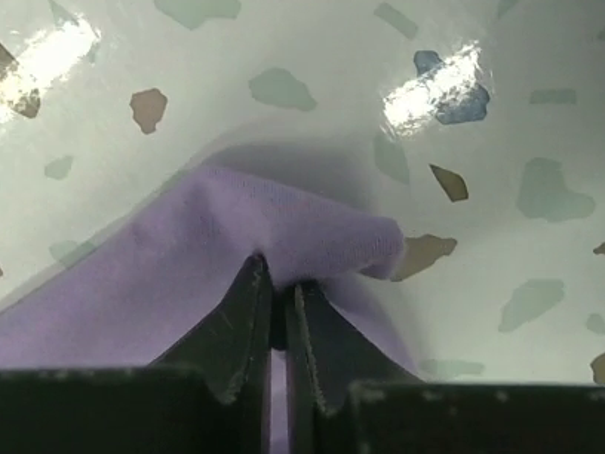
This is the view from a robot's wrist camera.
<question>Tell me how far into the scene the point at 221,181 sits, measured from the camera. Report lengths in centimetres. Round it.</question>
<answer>14 centimetres</answer>
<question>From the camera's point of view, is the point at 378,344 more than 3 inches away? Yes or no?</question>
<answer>yes</answer>
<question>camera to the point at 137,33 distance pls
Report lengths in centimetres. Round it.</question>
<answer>13 centimetres</answer>
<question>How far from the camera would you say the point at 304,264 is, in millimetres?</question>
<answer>138 millimetres</answer>
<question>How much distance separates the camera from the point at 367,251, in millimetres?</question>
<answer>145 millimetres</answer>
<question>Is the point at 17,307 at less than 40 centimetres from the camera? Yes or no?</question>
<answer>yes</answer>
